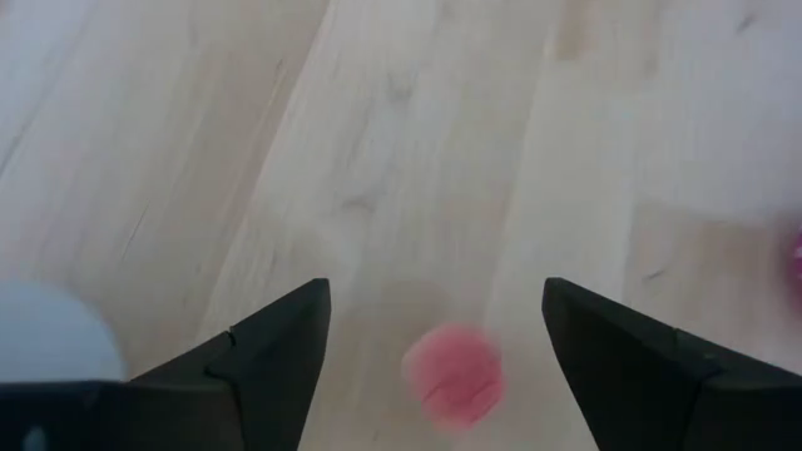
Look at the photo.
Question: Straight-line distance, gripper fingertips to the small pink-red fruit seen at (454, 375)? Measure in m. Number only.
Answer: 0.025

